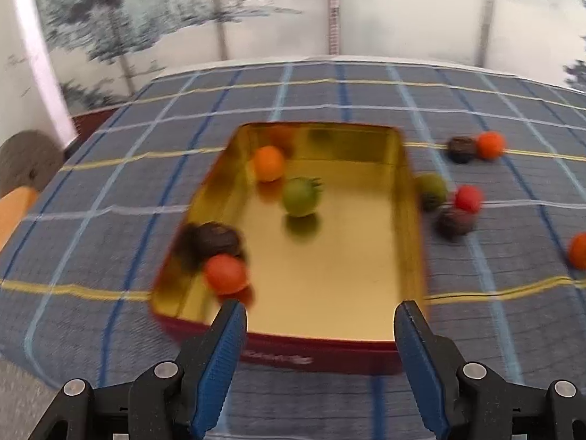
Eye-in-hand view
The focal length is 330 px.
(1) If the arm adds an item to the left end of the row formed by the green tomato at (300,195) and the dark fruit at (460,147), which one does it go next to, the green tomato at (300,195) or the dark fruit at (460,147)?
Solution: The green tomato
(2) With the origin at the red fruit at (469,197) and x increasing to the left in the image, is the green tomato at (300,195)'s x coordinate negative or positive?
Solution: Positive
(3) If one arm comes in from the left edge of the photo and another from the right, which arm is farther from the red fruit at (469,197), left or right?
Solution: Left
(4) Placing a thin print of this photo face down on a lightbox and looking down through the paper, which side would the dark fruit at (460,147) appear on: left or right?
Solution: Left
